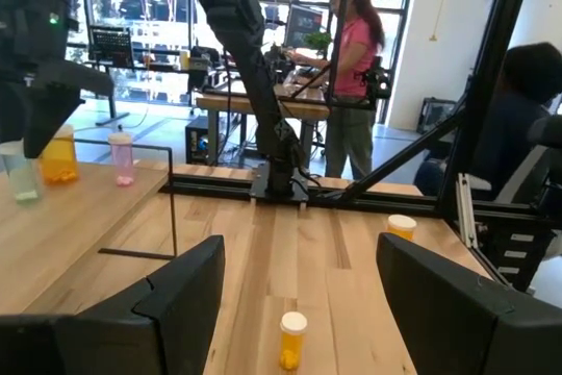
tool tip to the pale green bottle at (x=22, y=175): 36.4 cm
